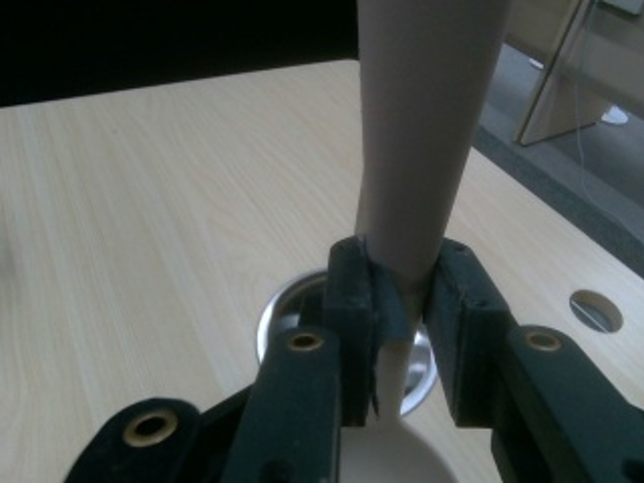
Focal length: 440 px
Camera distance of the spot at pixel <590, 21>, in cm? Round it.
~163 cm
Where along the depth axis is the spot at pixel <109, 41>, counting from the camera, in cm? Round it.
~66 cm
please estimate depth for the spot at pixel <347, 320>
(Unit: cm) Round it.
~7 cm
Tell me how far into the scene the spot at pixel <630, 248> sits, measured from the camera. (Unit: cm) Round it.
~163 cm
